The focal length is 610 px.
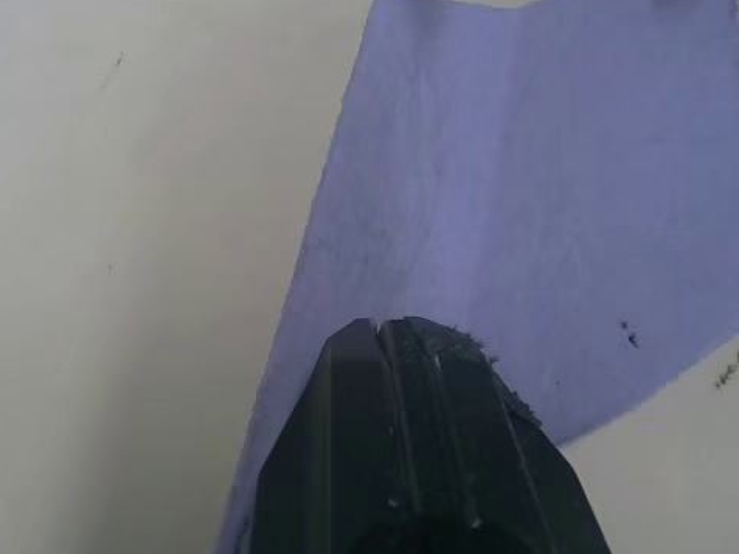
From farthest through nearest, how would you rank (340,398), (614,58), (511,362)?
(614,58), (511,362), (340,398)

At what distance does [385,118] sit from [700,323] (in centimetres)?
6.8

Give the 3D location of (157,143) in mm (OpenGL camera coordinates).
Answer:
(-45, 28, -127)

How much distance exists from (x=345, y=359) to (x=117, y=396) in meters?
0.052

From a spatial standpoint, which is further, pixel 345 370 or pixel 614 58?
pixel 614 58

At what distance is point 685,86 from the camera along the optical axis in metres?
0.128

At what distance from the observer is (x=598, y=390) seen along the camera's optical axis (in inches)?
3.90

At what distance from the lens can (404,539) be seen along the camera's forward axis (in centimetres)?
5.6

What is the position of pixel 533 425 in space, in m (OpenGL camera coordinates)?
(0.018, -0.017, -0.069)

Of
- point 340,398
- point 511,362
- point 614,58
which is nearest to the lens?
point 340,398

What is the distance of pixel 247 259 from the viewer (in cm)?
11.2

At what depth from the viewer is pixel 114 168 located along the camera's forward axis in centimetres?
12.5

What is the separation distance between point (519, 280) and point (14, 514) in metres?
0.091

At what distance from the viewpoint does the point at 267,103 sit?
0.130m

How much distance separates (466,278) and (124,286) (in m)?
0.063

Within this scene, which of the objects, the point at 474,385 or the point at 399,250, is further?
the point at 399,250

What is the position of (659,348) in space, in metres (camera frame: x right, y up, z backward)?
(0.048, -0.012, -0.102)

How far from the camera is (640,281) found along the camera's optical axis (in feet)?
0.347

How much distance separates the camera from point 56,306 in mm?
111

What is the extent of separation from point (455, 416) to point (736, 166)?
0.089 meters

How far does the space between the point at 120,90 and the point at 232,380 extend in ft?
0.247

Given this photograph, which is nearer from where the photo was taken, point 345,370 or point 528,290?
point 345,370

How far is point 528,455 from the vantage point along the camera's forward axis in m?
0.065
